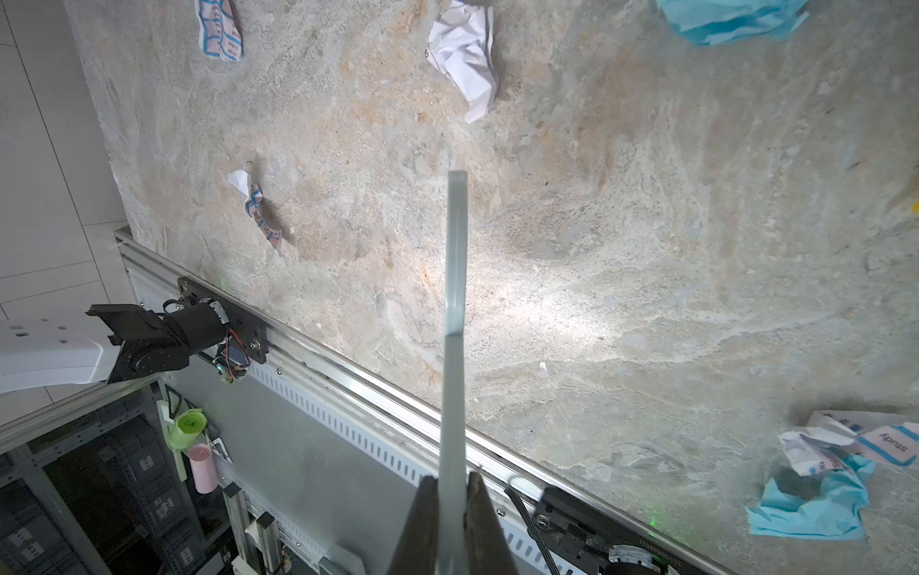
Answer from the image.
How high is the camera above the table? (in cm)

about 25 centimetres

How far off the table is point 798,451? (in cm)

about 2 centimetres

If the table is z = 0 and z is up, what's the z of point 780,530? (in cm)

about 2 centimetres

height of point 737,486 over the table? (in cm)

about 0 centimetres

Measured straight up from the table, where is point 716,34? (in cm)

about 2 centimetres

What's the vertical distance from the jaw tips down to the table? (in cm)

about 19 centimetres

